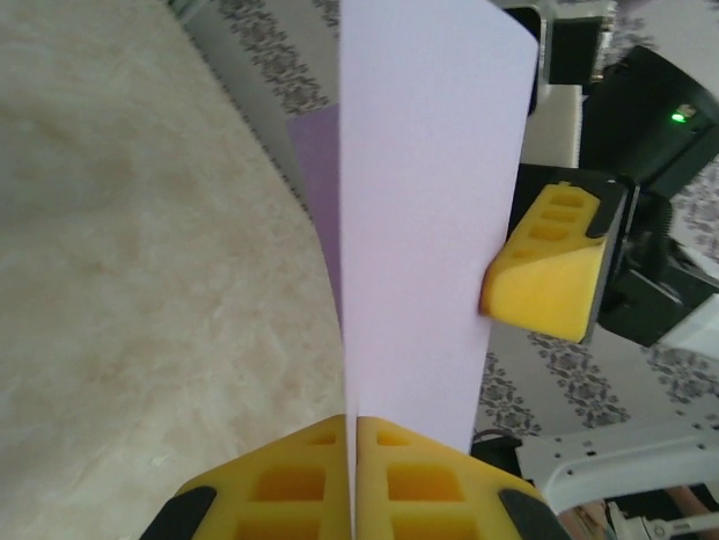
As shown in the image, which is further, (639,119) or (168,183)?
(168,183)

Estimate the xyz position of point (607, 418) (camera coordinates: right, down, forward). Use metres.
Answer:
(0.400, 0.240, 0.733)

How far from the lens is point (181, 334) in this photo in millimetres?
384

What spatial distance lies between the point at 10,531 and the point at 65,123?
322 millimetres

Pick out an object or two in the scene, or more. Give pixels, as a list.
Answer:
- paper (424,224)

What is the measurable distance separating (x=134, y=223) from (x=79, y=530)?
246mm

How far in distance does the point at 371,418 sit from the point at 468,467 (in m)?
0.023

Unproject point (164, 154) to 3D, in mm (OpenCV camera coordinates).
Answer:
(-210, -124, 488)

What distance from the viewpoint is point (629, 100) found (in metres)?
0.229

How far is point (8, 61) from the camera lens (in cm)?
37.7

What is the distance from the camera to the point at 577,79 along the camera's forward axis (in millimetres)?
184

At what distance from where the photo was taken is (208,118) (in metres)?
0.607

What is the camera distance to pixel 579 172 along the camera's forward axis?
18.1cm

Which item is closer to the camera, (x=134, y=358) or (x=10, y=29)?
(x=134, y=358)

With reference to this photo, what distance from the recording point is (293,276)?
58.0 cm

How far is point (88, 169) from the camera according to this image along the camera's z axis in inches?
15.33

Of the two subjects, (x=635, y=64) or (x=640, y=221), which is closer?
(x=635, y=64)

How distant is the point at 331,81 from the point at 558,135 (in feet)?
1.915
